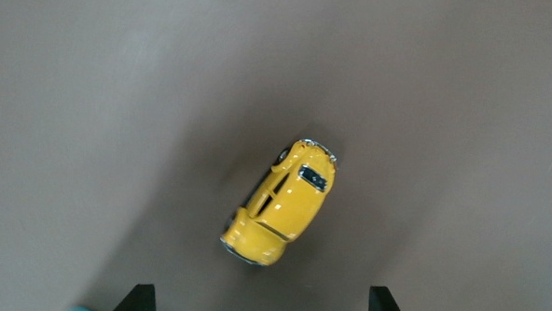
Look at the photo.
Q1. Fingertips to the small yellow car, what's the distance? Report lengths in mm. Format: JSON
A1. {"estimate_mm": 106}

